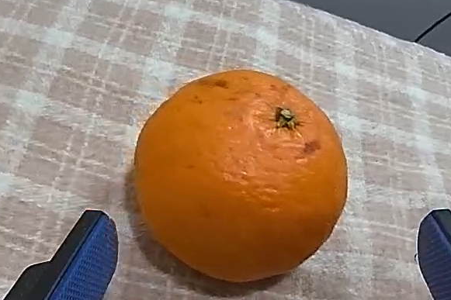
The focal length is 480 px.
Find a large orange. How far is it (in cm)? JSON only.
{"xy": [241, 167], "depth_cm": 13.7}
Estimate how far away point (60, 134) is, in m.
0.17
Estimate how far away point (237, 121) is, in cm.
14.5
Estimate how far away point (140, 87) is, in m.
0.20
